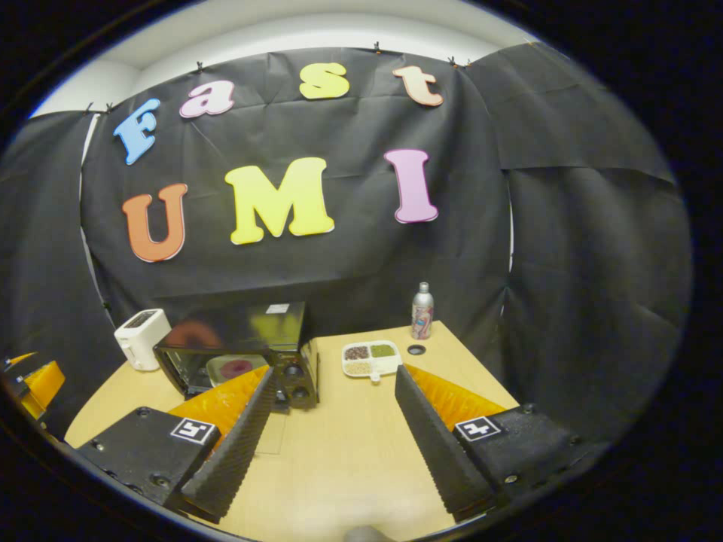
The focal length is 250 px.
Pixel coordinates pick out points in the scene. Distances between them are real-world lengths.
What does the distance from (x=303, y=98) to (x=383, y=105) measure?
0.299 m

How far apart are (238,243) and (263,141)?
0.417m

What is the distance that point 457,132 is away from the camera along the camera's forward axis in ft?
2.435

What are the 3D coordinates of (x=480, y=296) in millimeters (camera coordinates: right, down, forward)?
(504, 118, 912)

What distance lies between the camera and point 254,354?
0.373 metres

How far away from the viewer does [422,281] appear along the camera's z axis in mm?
855

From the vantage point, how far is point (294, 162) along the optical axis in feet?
2.295

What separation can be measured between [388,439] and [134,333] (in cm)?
73.6

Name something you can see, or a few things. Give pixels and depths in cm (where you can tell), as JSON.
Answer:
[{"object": "oven", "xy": [239, 354]}, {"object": "metal bottle", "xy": [422, 311], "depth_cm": 66.8}, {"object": "dark cap", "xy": [416, 349], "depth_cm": 64.2}, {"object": "divided dish", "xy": [371, 358], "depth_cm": 60.1}]

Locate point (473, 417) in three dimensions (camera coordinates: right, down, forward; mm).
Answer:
(53, 72, 78)

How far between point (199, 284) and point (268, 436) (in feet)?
2.051

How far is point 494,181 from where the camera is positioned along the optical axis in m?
0.806

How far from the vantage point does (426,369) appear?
55.0 centimetres

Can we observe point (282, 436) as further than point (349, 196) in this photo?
No

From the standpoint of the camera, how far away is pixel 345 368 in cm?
56.1

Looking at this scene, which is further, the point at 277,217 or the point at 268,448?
the point at 277,217

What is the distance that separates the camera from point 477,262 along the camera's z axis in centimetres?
87.3
